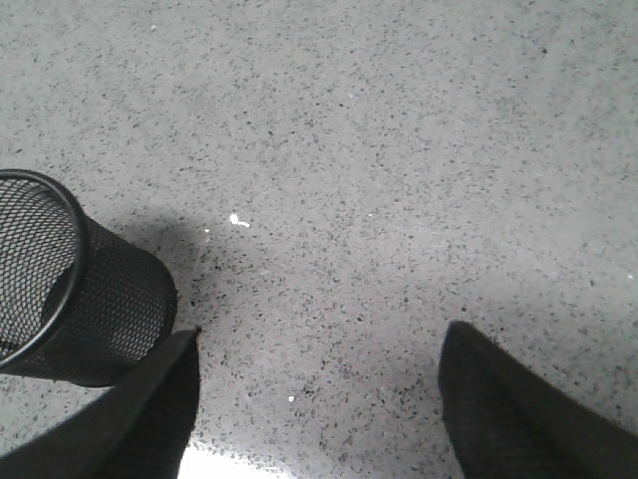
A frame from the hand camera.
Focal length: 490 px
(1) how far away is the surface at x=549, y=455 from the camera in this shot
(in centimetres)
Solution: 6.6cm
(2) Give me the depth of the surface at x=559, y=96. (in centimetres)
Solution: 30.2cm
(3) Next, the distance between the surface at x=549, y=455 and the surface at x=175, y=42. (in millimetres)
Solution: 365mm
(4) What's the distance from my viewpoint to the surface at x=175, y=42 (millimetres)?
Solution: 358mm
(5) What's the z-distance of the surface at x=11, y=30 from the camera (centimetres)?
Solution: 38.4cm
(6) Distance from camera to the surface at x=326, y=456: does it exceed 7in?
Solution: yes
